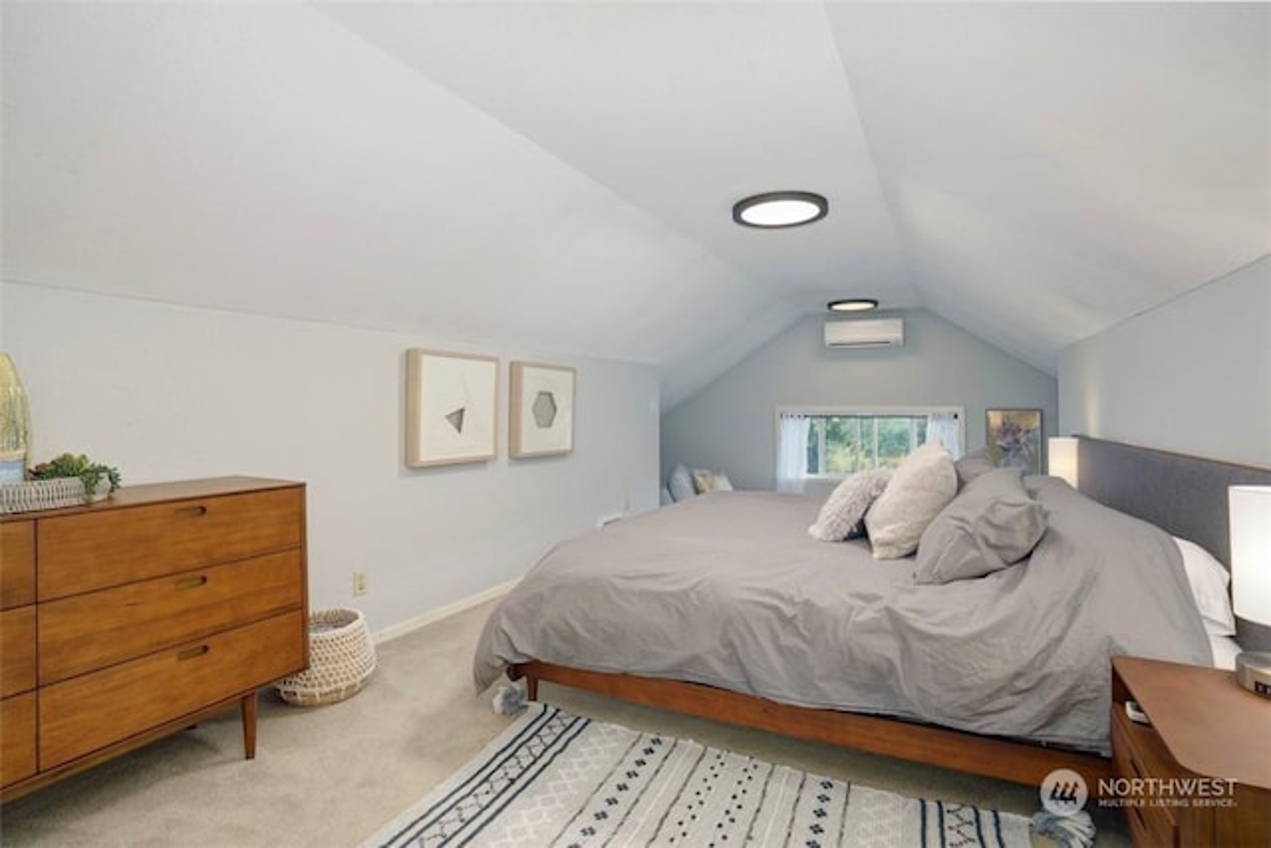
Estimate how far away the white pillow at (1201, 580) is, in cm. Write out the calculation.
Endpoints: (1194, 542), (1226, 636)
Actual span ≈ 27.5 cm
Span in the image = √((1226 - 1194)² + (636 - 542)²) = 99 px
Focal length ≈ 630 px
Depth = focal length × actual span / span in the image = 630 × 27.5 / 99 = 175.0 cm
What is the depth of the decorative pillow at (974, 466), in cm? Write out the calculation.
Endpoints: (956, 475), (990, 454)
Actual span ≈ 18.8 cm
Span in the image = √((990 - 956)² + (475 - 454)²) = 40 px
Depth = focal length × actual span / span in the image = 630 × 18.8 / 40 = 296.1 cm
